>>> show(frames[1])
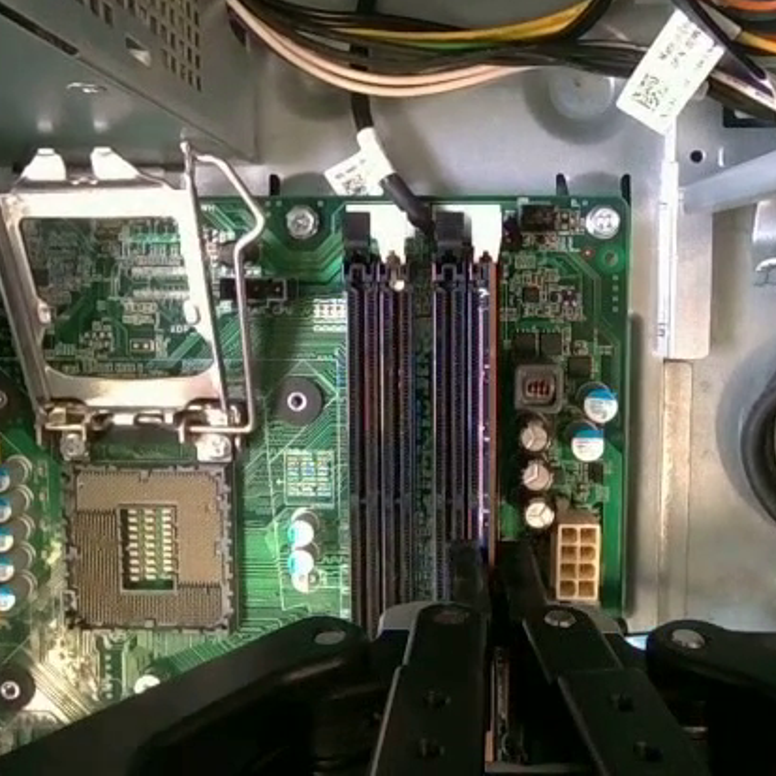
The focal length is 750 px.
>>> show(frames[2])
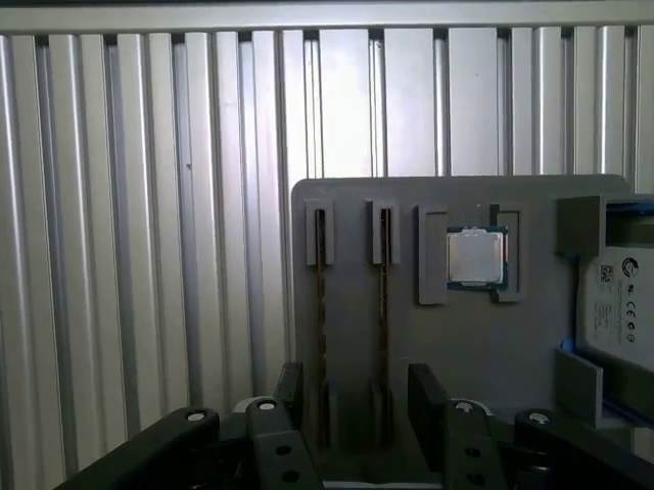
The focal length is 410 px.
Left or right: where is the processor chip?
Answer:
right
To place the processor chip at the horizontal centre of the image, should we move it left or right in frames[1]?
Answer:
right
